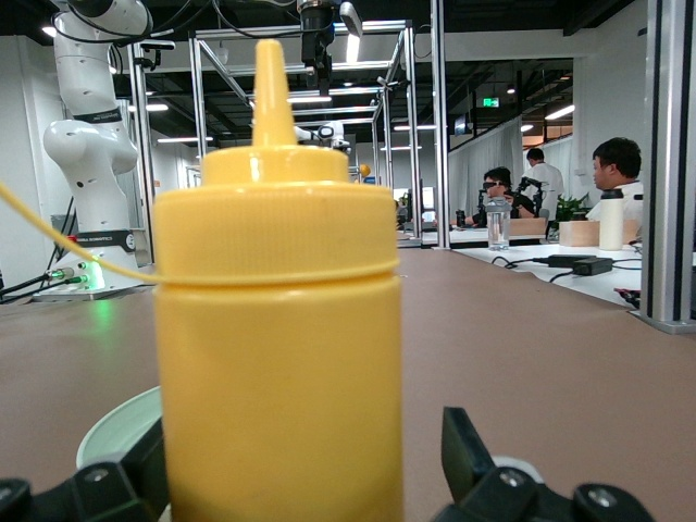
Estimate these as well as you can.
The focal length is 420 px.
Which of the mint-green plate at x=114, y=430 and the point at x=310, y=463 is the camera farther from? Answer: mint-green plate at x=114, y=430
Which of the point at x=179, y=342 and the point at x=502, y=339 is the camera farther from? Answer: point at x=502, y=339
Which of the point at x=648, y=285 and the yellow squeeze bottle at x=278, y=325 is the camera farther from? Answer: point at x=648, y=285
